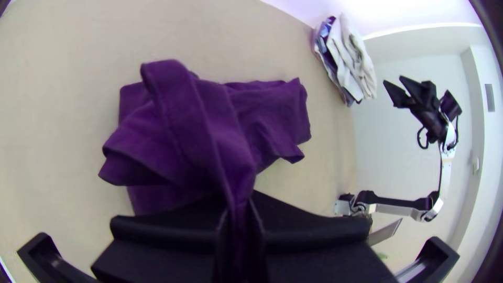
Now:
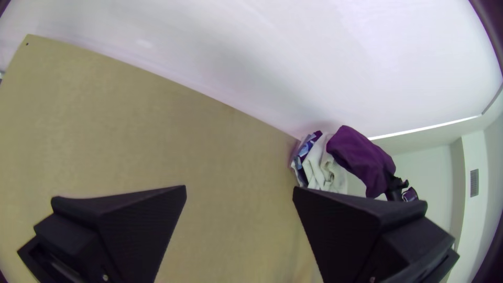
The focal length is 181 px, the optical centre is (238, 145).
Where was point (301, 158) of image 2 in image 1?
[324, 38]
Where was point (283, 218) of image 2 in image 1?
[322, 106]
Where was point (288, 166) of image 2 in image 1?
[312, 50]
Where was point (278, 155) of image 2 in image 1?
[299, 39]
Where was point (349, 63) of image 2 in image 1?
out of view
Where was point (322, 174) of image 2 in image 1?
[349, 54]
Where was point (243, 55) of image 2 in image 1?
out of view
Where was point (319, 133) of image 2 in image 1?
[333, 17]
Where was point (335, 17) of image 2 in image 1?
out of view
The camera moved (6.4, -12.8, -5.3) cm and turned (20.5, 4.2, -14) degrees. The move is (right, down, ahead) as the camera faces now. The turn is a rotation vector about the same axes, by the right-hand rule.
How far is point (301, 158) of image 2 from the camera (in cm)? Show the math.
Same point in image 1: (324, 38)
Lens distortion: too large to triangulate
Depth by eye ≈ 59.2 cm
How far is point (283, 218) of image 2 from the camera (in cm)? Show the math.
Same point in image 1: (322, 106)
Lens distortion: too large to triangulate
Depth by eye ≈ 58.5 cm
